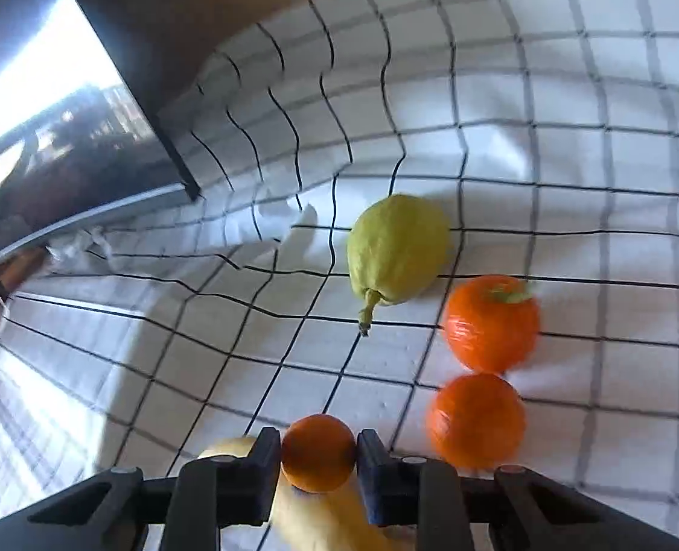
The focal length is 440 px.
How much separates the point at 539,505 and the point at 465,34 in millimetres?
309

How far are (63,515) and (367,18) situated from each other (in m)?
0.350

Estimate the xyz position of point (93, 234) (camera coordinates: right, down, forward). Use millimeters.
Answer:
(-335, -65, 551)

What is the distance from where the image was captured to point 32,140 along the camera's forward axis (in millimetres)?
351

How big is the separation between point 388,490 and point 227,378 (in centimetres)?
23.7

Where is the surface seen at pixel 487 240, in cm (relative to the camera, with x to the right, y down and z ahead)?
(9.8, -2.4, 28.6)

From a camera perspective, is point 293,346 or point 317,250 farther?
point 317,250

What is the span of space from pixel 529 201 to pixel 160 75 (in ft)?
1.178

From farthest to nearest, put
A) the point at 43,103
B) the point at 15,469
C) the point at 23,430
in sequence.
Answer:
the point at 23,430, the point at 15,469, the point at 43,103

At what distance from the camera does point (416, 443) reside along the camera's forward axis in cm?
21.2

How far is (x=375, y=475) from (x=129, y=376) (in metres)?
0.268

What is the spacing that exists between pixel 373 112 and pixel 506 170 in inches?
4.05

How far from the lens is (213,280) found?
34.6 centimetres

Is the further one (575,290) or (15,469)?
(15,469)

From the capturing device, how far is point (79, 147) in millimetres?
330

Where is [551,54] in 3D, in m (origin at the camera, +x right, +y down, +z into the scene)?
(0.144, -0.154, 0.256)

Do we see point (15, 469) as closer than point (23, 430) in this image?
Yes

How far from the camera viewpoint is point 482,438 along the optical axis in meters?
0.174

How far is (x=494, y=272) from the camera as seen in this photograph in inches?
10.47

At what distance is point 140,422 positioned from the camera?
0.954 ft

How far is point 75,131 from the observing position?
31.4 centimetres

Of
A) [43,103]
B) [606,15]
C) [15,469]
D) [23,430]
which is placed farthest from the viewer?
[23,430]

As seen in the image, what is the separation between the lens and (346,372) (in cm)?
26.3
